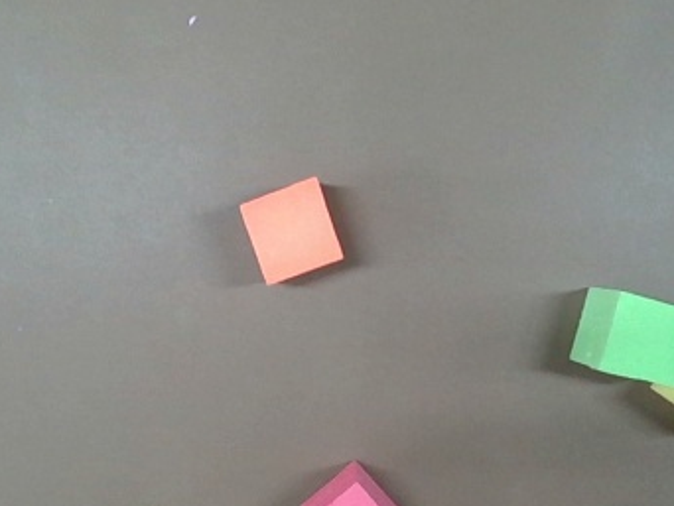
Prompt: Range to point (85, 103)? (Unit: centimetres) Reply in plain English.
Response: From the lens, point (85, 103) is about 60.9 centimeters away.

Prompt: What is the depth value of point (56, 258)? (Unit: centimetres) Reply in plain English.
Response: The range from the camera to point (56, 258) is 61.0 centimeters.

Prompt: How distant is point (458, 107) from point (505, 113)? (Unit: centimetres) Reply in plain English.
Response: The straight-line distance between point (505, 113) and point (458, 107) is 3.7 centimeters.

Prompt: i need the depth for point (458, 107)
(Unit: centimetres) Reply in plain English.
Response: The camera depth at point (458, 107) is 61.5 centimeters.

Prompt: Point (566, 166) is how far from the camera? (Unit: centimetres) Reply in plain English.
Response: From the viewpoint of this photo, point (566, 166) is 61.7 centimeters away.

